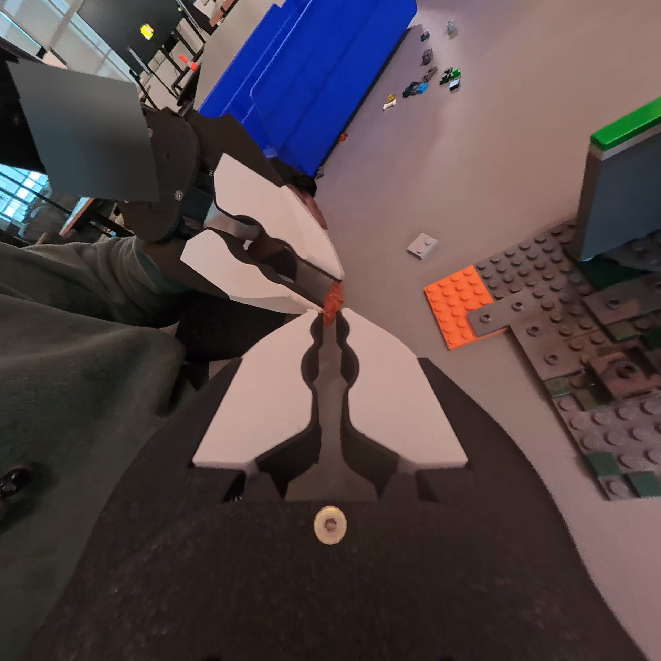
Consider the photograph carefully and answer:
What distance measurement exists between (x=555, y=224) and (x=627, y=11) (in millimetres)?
180

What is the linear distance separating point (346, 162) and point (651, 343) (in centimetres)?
30.2

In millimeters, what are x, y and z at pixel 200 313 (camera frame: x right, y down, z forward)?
(-150, -19, 320)

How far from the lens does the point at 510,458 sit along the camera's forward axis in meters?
0.064

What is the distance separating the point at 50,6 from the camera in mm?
3855

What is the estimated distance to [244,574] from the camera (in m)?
0.044

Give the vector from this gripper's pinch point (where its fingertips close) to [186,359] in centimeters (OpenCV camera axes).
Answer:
(-16.6, 4.2, 17.4)

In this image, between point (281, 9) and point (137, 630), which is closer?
point (137, 630)

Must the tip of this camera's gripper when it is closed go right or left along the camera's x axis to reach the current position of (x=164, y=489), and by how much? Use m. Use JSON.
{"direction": "left", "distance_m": 0.035}

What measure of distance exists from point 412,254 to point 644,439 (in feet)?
0.506

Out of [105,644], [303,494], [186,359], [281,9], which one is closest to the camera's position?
[105,644]

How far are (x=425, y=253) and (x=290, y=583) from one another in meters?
0.198

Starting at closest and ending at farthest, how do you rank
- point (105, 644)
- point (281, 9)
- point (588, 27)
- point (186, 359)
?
point (105, 644)
point (588, 27)
point (186, 359)
point (281, 9)

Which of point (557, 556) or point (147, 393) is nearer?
point (557, 556)

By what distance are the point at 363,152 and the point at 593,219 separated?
0.822 ft

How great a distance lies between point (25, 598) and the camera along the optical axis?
135mm

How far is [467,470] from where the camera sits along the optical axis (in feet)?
0.205

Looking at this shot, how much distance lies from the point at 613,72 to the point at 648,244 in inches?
5.73

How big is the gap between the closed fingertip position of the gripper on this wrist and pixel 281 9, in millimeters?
558

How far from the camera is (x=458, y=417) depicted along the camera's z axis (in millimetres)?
74

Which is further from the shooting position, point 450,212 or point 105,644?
point 450,212

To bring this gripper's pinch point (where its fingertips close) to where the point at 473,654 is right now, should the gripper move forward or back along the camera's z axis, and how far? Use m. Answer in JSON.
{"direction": "back", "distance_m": 0.107}

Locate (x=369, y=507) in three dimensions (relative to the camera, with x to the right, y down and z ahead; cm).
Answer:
(0.7, 3.3, 5.2)

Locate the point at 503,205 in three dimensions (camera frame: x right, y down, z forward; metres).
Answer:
(0.115, -0.083, 0.184)

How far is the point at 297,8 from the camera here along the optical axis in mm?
429

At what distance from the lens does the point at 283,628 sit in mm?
39

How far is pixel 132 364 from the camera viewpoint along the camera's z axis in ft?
0.793
